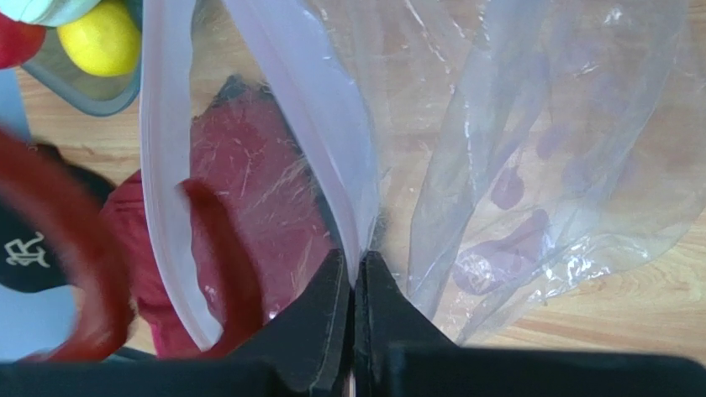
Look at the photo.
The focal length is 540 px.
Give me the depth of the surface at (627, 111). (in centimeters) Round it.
The surface at (627, 111) sits about 33cm away.

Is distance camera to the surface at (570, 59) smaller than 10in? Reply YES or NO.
NO.

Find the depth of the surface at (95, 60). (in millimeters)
The camera is 473mm from the surface at (95, 60).

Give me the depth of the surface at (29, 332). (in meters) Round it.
Depth: 0.75m.

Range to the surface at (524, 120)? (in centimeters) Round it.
The camera is 34cm from the surface at (524, 120).

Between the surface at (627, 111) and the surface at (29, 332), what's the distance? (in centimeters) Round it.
About 79cm.

